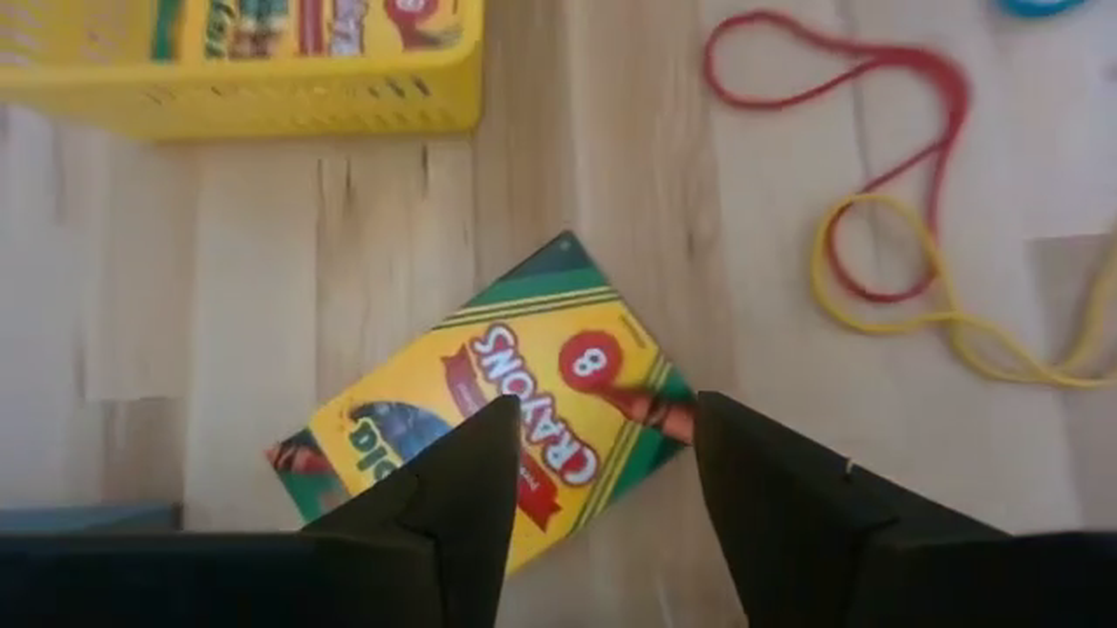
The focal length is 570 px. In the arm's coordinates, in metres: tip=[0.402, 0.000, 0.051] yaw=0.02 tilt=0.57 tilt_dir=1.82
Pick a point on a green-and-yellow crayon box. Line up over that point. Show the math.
Green-and-yellow crayon box: at (555, 388)
Where the gripper would land: (624, 423)
Gap right in the picture ≈ -0.020 m
Gap up in the picture ≈ 0.009 m
Picture right, in the arm's axes = (cos(yaw), sin(yaw)) = (cos(0.02), sin(0.02)) = (1.000, 0.020)
Picture up, in the arm's axes = (-sin(yaw), cos(yaw)) = (-0.020, 1.000)
Move = gap right · picture right + gap up · picture up = -0.020 · (1.000, 0.020) + 0.009 · (-0.020, 1.000) = (-0.020, 0.009) m
Target = tip + move = (0.402, 0.000) + (-0.020, 0.009) = (0.382, 0.009) m
Length of the move = √((-0.020)² + 0.009²) = 0.022 m
Lined up to begin with (within 0.02 m)? 0.022 ≥ 0.02, so no
